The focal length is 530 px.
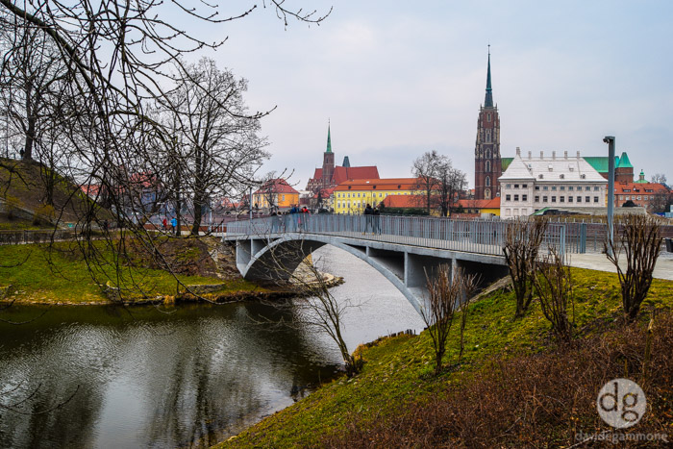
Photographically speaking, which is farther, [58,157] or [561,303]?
[561,303]

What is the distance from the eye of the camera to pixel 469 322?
9.84 metres

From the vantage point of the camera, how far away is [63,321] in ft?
64.2

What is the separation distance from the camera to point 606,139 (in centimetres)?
1155

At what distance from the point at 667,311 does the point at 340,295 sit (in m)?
19.9

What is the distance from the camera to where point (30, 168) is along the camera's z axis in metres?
5.50

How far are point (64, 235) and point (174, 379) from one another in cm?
1528

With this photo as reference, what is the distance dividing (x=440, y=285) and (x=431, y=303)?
518 millimetres

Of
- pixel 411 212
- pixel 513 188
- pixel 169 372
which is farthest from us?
pixel 513 188

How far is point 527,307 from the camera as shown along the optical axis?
8.84 metres

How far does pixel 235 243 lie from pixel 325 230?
1166 centimetres

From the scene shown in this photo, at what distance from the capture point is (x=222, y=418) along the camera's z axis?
11297 mm

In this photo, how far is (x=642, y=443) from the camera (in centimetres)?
364

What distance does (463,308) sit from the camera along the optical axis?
8195mm

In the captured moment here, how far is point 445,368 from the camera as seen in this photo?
7938 millimetres

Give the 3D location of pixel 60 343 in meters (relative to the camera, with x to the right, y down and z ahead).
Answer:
(-8.65, 3.73, 16.47)

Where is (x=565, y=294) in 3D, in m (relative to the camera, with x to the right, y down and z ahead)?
(2.92, 0.90, 6.71)

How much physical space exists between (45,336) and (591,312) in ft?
53.9

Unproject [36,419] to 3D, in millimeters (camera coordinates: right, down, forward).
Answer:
(-6254, 4063, 10953)

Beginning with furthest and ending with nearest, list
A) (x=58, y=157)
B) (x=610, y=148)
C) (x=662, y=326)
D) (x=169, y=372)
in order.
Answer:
(x=169, y=372)
(x=610, y=148)
(x=662, y=326)
(x=58, y=157)

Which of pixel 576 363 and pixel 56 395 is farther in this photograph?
pixel 56 395

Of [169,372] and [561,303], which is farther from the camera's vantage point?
[169,372]

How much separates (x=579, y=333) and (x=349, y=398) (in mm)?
3930
